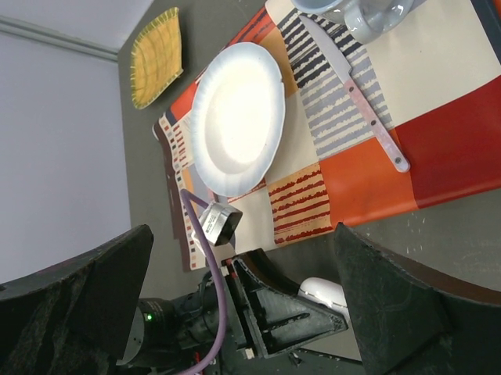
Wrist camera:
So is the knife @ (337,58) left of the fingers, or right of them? right
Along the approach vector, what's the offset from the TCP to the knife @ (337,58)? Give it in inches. Still 9.8 inches.
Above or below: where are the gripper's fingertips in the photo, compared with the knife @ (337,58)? The gripper's fingertips appear below the knife @ (337,58) in the photo.
